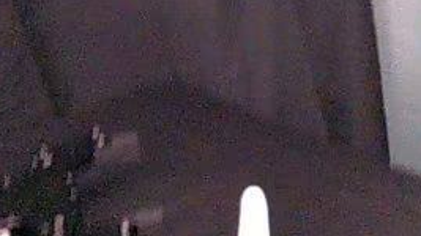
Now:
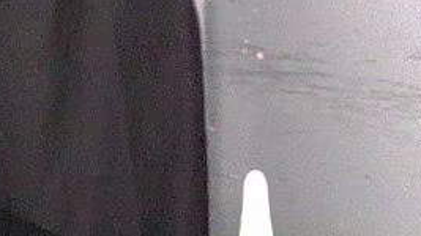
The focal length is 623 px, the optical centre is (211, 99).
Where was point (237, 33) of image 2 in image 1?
out of view
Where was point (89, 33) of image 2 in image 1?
out of view
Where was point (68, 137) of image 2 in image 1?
[241, 17]
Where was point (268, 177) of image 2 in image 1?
out of view
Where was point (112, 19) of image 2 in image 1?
out of view
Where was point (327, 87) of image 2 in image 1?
out of view
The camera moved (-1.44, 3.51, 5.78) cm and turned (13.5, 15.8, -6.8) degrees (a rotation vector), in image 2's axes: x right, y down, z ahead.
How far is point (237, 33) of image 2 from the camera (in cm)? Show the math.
In image 1: out of view, so can't triangulate
Estimated depth ≈ 87.2 cm
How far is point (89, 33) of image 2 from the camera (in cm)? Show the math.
In image 1: out of view, so can't triangulate
Estimated depth ≈ 85.6 cm
